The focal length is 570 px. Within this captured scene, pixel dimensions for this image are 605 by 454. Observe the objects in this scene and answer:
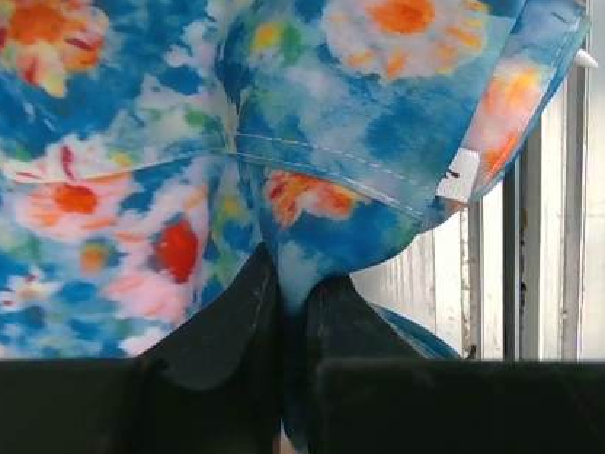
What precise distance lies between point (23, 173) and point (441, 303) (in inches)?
6.25

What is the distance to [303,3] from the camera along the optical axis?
0.433 ft

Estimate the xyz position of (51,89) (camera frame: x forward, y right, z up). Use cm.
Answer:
(17.8, -7.8, 4.3)

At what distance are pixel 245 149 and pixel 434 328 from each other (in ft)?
0.426

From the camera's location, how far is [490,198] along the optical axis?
222 mm

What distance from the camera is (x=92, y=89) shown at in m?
0.179

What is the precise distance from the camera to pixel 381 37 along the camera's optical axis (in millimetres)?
124

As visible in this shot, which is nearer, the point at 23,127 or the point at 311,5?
the point at 311,5

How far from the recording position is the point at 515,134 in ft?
0.404

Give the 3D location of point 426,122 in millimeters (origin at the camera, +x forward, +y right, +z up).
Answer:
(118, 26, 22)

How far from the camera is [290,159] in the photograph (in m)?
0.124

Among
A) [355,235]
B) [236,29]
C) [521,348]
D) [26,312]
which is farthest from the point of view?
[521,348]

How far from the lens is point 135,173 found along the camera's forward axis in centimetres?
18.8

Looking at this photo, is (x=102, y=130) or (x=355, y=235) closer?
(x=355, y=235)

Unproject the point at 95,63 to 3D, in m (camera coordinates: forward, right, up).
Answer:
(0.177, -0.065, 0.051)

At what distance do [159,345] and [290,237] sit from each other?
0.132 ft

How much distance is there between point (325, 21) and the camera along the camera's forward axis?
0.129m

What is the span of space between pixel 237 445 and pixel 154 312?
144mm

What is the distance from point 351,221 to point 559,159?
135 millimetres

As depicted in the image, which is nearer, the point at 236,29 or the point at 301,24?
the point at 301,24

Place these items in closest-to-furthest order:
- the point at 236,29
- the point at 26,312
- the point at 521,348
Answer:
the point at 236,29
the point at 26,312
the point at 521,348

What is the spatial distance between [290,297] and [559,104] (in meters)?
0.148

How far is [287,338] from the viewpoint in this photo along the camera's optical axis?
0.382 feet
